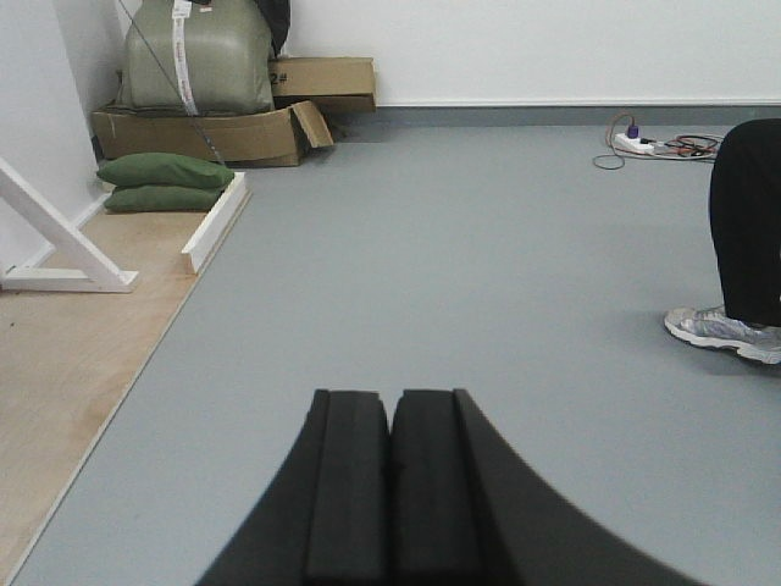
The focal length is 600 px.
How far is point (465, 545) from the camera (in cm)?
9.6
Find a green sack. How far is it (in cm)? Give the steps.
Location: (144, 167)
Edge pixels: (99, 168), (233, 172)
Size in pixels = √((233 − 99)² + (172 − 168)²) = 134 px
Real size ≈ 48.1 cm
Distance from the camera = focal length × real size / size in pixels = 600 × 48.1 / 134 = 215.4 cm
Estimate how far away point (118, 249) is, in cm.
205.5
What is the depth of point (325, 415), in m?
0.128
